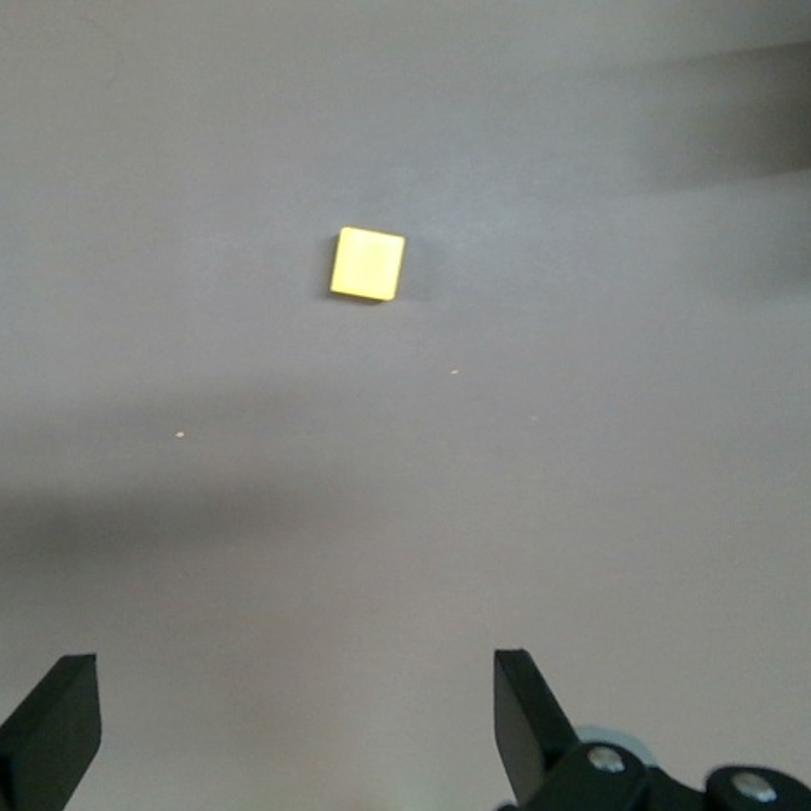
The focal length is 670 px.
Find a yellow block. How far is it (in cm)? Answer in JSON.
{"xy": [369, 256], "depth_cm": 52.4}
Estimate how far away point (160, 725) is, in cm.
64.1
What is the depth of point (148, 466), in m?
0.60
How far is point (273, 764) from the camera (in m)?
0.65
